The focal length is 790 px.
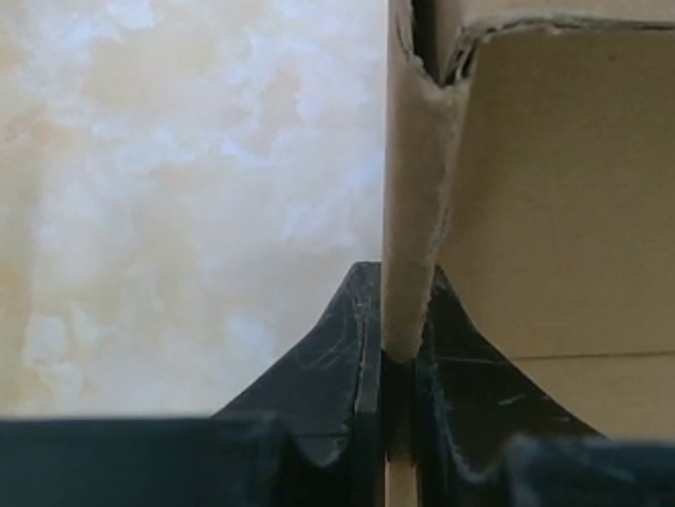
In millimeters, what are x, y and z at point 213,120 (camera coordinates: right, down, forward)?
(-44, -48, 288)

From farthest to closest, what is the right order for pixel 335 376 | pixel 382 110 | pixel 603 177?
pixel 382 110, pixel 603 177, pixel 335 376

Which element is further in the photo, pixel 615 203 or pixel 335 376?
pixel 615 203

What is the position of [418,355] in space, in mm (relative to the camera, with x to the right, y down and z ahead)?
(10, 13, 101)

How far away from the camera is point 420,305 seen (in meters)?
0.101

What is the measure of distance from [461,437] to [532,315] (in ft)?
0.467

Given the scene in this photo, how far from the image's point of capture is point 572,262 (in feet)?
0.628

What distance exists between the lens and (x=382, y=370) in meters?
0.098

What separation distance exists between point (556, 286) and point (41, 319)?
16.3 centimetres

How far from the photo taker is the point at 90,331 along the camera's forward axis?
261 millimetres

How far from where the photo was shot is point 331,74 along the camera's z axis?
0.294 metres

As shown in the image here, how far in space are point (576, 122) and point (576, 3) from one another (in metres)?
0.075

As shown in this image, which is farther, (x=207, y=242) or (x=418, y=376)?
(x=207, y=242)

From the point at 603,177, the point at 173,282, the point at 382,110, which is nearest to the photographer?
the point at 603,177

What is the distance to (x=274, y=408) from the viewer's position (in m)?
0.084

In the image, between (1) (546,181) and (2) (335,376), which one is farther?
(1) (546,181)

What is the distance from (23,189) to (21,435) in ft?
0.868

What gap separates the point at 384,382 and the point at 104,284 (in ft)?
0.617

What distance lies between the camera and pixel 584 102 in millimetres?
149

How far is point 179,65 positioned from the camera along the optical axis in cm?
29.8

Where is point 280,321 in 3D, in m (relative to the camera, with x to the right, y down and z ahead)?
(-0.018, 0.021, 0.259)

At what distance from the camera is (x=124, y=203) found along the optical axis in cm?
27.7

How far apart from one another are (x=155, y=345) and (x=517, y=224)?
0.131 metres
